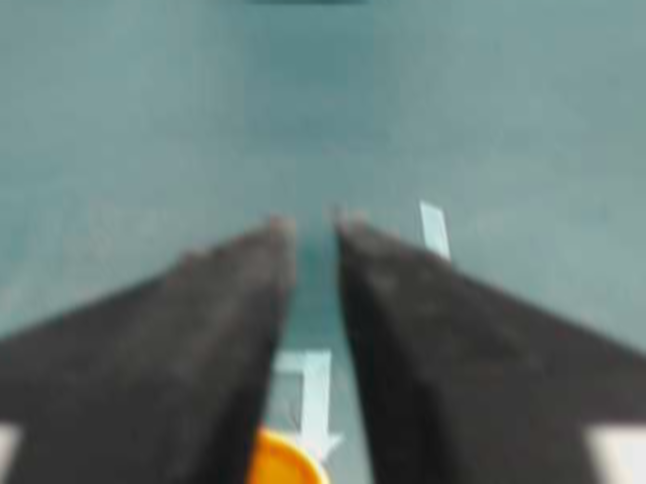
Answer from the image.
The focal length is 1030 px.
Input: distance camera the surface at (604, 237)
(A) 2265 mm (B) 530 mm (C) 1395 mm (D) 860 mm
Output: B
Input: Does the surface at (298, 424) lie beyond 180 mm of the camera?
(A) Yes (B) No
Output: A
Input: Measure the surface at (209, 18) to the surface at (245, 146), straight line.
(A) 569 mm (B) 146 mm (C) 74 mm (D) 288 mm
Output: B
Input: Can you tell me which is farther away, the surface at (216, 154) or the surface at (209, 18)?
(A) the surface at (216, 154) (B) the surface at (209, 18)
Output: B
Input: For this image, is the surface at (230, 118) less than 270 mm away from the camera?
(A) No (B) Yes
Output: A
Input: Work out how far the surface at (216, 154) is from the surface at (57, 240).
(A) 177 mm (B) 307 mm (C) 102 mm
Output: C
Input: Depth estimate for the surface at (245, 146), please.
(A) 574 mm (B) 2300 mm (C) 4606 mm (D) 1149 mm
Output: A
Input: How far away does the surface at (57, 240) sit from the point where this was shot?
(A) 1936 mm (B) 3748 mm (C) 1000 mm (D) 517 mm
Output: D
